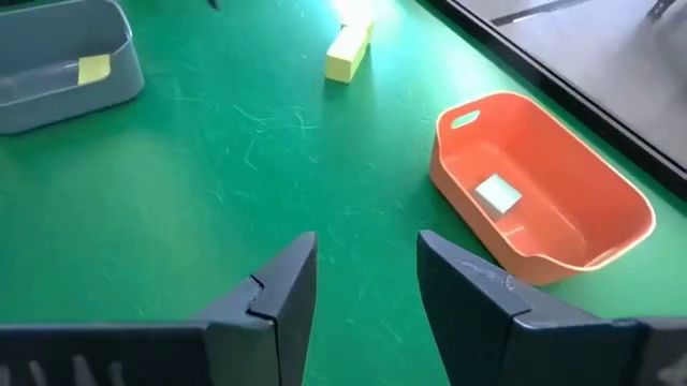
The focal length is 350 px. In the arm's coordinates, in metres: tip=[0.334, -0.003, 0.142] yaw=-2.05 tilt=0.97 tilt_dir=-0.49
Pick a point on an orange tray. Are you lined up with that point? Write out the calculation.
Orange tray: at (578, 219)
Going straight down, the gripper lands at: (352, 350)
Gap right in the picture ≈ 0.190 m
Gap up in the picture ≈ 0.102 m
Picture right, in the arm's axes = (cos(yaw), sin(yaw)) = (cos(-2.05), sin(-2.05)) = (-0.461, -0.887)
Picture up, in the arm's axes = (-sin(yaw), cos(yaw)) = (0.887, -0.461)
Move = gap right × picture right + gap up × picture up = 0.190 × (-0.461, -0.887) + 0.102 × (0.887, -0.461) = (0.003, -0.216) m
New position = tip + move = (0.334, -0.003) + (0.003, -0.216) = (0.337, -0.219) m
Length of the move = √(0.003² + (-0.216)²) = 0.216 m
Lined up (within 0.02 m)? 0.216 ≥ 0.02, so no
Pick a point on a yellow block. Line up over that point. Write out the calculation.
Yellow block: at (349, 46)
Going straight down, the gripper lands at: (352, 350)
Gap right in the picture ≈ -0.002 m
Gap up in the picture ≈ 0.297 m
Picture right, in the arm's axes = (cos(yaw), sin(yaw)) = (cos(-2.05), sin(-2.05)) = (-0.461, -0.887)
Picture up, in the arm's axes = (-sin(yaw), cos(yaw)) = (0.887, -0.461)
Move = gap right × picture right + gap up × picture up = -0.002 × (-0.461, -0.887) + 0.297 × (0.887, -0.461) = (0.264, -0.135) m
New position = tip + move = (0.334, -0.003) + (0.264, -0.135) = (0.598, -0.138) m
Length of the move = √(0.264² + (-0.135)²) = 0.297 m
Lined up before moving (within 0.02 m)? 0.297 ≥ 0.02, so no
